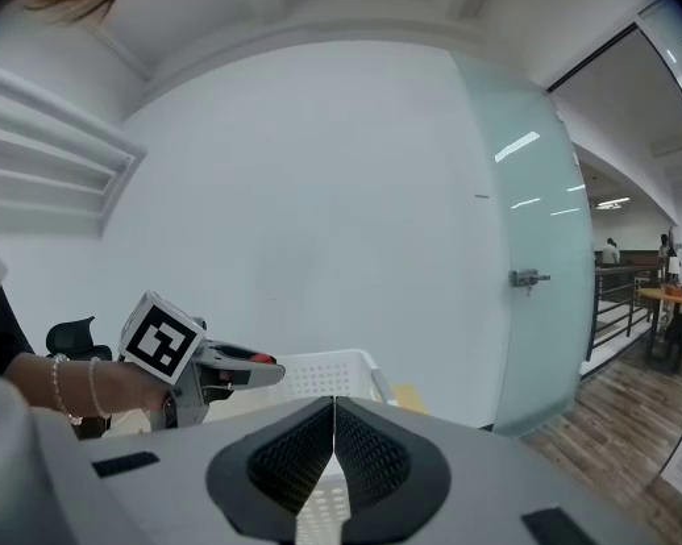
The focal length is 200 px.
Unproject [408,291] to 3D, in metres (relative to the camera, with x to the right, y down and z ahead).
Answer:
(0.292, 0.080, 0.829)

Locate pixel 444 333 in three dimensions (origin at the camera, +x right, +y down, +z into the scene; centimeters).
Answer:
(48.0, 27.5, 83.1)

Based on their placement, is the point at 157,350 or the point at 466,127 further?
the point at 466,127

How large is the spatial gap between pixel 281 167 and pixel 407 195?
1.852 ft

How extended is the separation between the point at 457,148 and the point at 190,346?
118.8cm

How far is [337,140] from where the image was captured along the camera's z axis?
0.820 metres

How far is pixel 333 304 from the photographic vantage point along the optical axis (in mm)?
829

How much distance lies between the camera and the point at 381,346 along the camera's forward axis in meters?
0.831

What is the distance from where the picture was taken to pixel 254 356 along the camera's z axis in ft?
0.850

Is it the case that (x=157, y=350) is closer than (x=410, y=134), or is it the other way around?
(x=157, y=350)

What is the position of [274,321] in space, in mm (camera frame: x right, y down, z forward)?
(-294, 215, 832)

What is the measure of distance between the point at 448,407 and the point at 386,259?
2.781 feet

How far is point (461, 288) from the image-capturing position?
0.829 m

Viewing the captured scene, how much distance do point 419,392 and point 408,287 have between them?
20.94 inches

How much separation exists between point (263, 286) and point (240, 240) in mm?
234

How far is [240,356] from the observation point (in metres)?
0.258

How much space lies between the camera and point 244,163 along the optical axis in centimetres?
82.3

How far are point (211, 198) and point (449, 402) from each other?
157.1 centimetres

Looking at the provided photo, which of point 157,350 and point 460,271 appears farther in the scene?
point 460,271

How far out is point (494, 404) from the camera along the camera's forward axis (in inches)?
32.90

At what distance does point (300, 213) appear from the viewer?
2.707 feet
